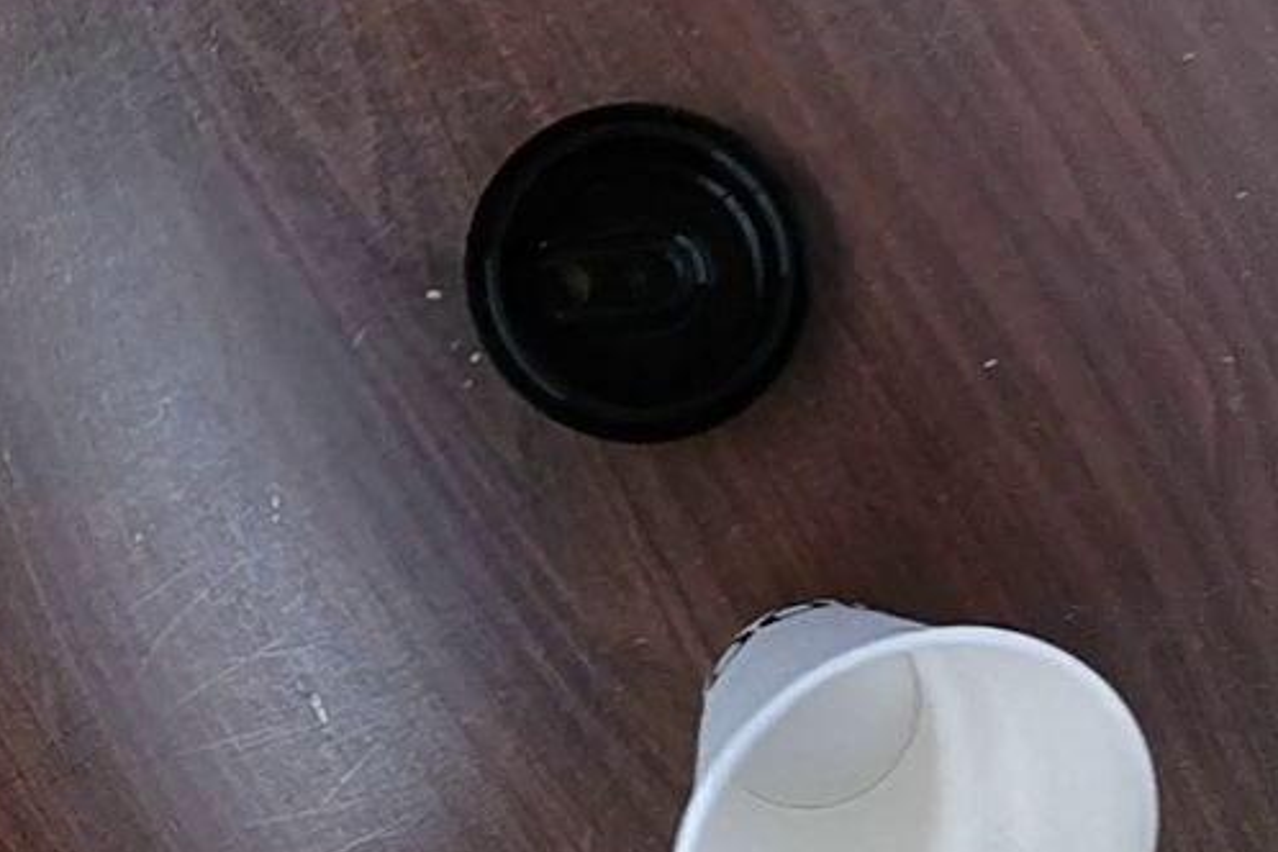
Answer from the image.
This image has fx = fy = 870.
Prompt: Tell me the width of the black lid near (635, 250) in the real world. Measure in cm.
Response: 8.6

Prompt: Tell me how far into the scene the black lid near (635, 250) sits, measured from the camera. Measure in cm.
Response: 23.0

